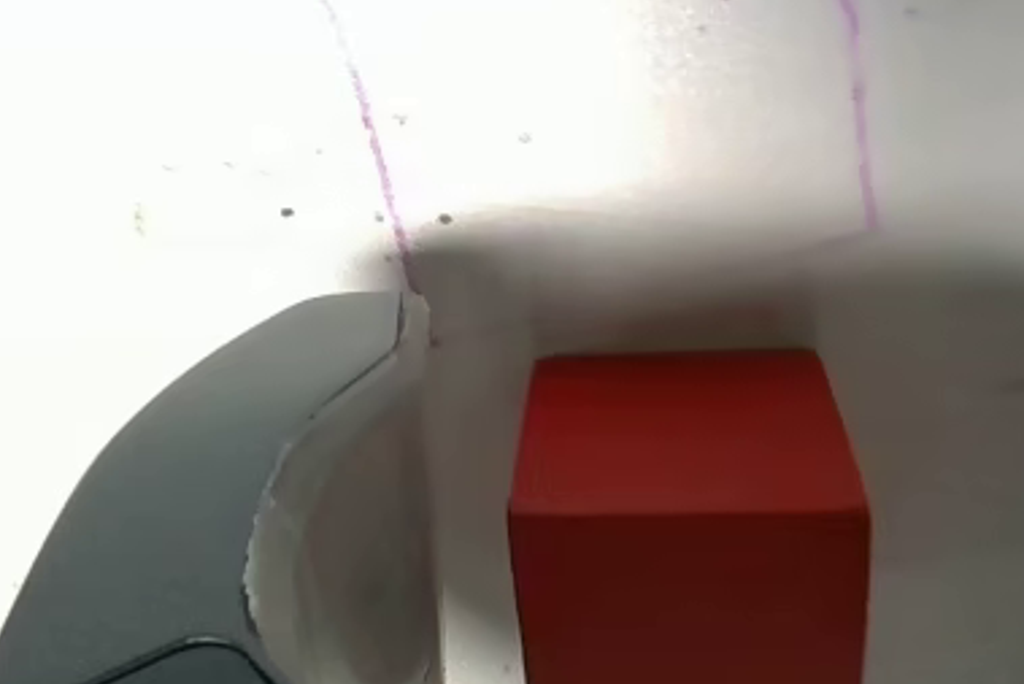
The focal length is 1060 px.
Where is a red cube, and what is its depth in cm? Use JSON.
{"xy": [687, 496], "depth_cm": 12.2}
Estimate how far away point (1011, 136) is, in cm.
13.0
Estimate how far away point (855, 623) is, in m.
0.12
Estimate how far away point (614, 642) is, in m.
0.13
